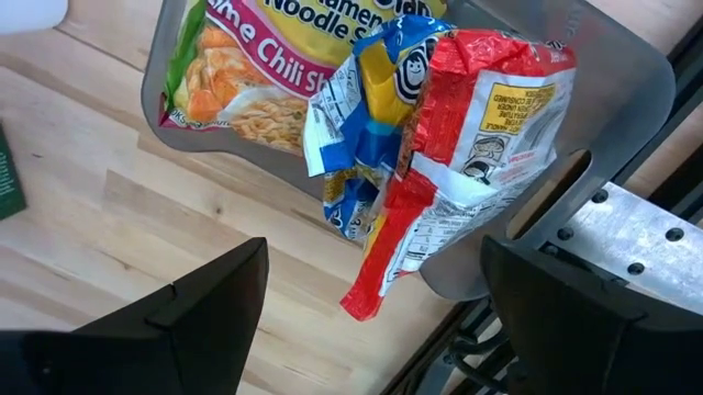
Question: from the fingertips, is the white-lidded jar at column 23, row 21 under 54 centimeters away
Answer: Yes

Question: For a student exercise: find the displacement, in the gripper frame, from the fingertips to the noodle packet at column 481, row 127.
Answer: Right 2.9 centimeters, up 3.7 centimeters and forward 1.0 centimeters

Question: Lateral offset direction of the grey snack bin at column 623, row 91 relative to the TCP: left or right?
Answer: Right

Question: Report the grey snack bin at column 623, row 91's offset above or below the gripper's aim line in the gripper's own frame.
Answer: Up 4.1 centimeters

Question: Question for the scene: gripper goes 30 centimeters ahead in its facing direction — is the grey snack bin at column 623, row 91 still beyond it?
Answer: No

